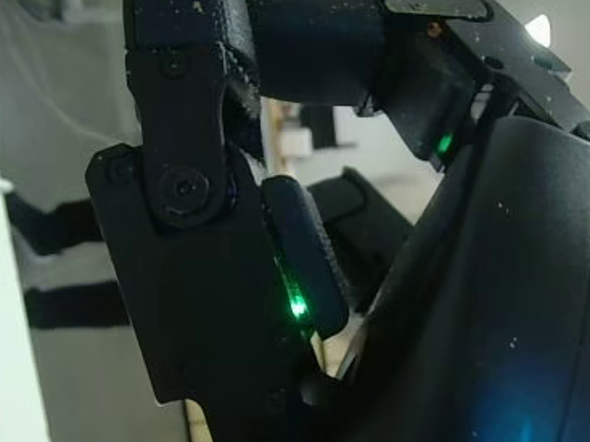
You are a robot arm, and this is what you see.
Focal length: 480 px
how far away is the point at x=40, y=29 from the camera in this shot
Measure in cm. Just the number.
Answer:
193
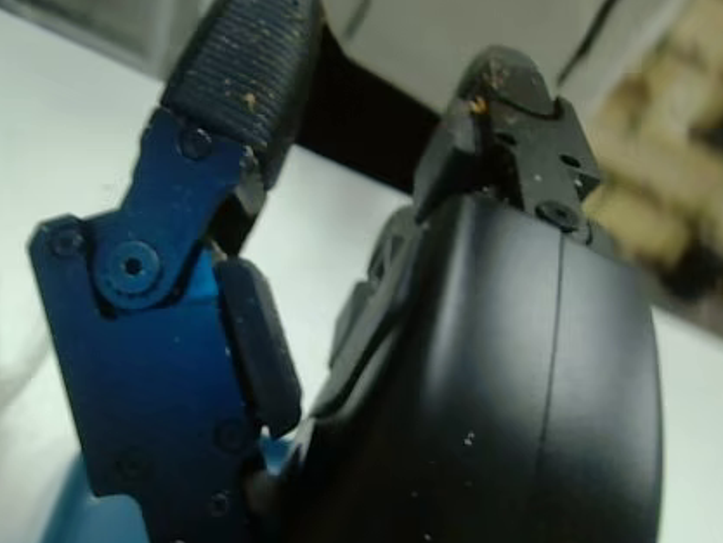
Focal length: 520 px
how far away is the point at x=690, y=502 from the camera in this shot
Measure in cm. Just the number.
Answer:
33
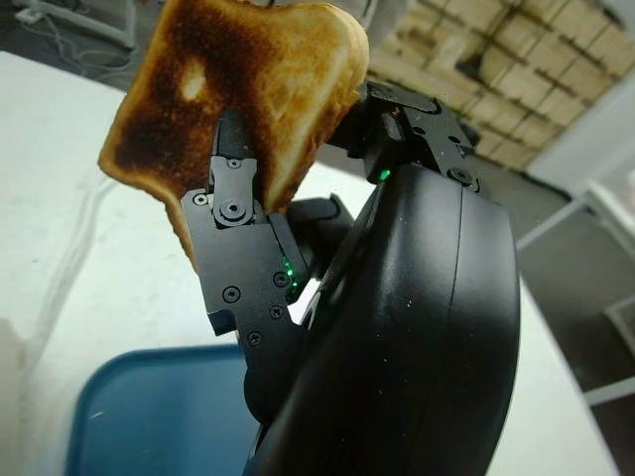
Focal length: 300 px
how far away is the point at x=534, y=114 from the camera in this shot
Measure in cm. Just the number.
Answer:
268
